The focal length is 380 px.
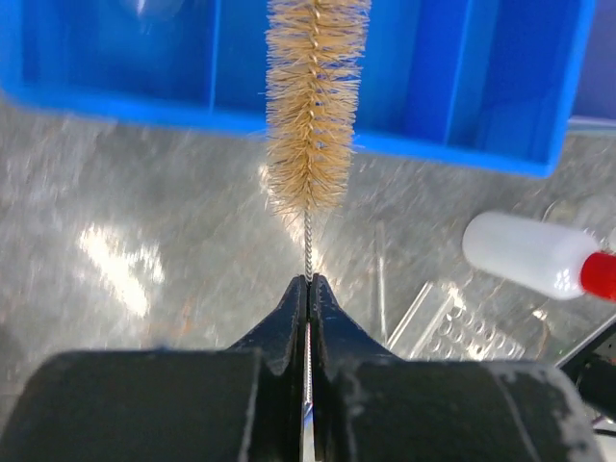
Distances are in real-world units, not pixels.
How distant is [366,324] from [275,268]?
0.110m

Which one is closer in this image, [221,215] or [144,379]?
[144,379]

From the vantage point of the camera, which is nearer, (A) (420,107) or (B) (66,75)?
(B) (66,75)

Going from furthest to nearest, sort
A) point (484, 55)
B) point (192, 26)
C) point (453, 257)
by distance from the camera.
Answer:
1. point (453, 257)
2. point (484, 55)
3. point (192, 26)

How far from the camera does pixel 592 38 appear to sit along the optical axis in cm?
34.4

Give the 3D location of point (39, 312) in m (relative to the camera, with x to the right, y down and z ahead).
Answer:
(-0.186, 0.054, 0.254)

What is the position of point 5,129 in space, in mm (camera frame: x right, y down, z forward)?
(-186, -62, 225)

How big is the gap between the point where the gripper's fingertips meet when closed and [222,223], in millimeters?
154

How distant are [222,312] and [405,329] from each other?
17.8 cm

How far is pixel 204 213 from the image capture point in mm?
279

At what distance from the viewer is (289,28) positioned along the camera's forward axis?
10.5 centimetres

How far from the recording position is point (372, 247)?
1.117ft

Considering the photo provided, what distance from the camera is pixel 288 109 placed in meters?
0.110

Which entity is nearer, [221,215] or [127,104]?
[127,104]

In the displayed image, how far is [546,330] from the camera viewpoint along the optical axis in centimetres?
46.1

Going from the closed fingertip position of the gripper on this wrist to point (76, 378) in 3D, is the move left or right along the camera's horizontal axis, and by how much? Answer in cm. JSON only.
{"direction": "left", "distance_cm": 1.9}

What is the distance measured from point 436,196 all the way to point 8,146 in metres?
0.327

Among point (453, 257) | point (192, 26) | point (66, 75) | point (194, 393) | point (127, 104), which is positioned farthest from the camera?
point (453, 257)

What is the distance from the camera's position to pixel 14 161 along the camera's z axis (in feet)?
0.754

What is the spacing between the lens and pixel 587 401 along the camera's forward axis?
0.471 meters

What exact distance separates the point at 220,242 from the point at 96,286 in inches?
3.57

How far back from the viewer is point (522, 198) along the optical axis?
396mm

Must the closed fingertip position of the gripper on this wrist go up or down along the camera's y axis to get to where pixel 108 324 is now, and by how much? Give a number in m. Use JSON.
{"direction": "down", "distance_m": 0.049}

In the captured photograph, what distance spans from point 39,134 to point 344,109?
0.714ft

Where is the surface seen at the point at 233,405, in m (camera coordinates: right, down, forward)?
(-0.007, 0.015, 0.031)

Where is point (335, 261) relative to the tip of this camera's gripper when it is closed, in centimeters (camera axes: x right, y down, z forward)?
(2.1, 0.7, 18.0)

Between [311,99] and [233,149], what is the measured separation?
0.587 ft
